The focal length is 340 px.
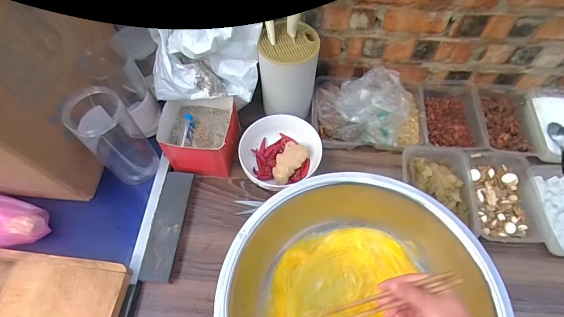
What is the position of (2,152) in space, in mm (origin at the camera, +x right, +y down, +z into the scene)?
(-389, -8, 477)

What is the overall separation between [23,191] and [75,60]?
0.866ft

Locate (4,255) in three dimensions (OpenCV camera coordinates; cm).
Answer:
(-45.6, 16.0, 56.3)

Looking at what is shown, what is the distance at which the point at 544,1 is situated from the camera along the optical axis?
568 millimetres

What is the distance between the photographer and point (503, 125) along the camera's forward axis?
702 mm

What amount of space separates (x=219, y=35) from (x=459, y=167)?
0.489 metres

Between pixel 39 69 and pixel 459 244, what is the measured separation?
2.146ft

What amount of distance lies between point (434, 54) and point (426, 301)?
0.469 meters

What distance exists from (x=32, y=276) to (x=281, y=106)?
0.515 m

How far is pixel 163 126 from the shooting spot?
62.0 centimetres

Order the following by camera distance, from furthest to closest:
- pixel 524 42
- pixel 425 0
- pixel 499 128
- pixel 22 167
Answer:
1. pixel 499 128
2. pixel 524 42
3. pixel 425 0
4. pixel 22 167

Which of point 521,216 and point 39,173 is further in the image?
point 521,216

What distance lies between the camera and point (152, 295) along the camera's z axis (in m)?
0.571

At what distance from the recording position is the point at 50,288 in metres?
0.537

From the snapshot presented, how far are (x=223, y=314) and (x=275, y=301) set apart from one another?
122 mm

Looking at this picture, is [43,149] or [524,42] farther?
[524,42]

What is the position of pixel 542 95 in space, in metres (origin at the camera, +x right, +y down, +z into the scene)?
(0.551, -0.132, 0.723)

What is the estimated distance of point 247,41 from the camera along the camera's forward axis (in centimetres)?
60.2

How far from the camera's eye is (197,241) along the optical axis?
0.621 meters

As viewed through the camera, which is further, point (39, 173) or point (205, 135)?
point (205, 135)

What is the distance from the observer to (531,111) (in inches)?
27.50

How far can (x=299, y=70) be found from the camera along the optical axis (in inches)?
24.59

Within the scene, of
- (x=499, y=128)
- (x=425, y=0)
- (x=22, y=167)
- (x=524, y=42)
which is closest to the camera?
(x=22, y=167)
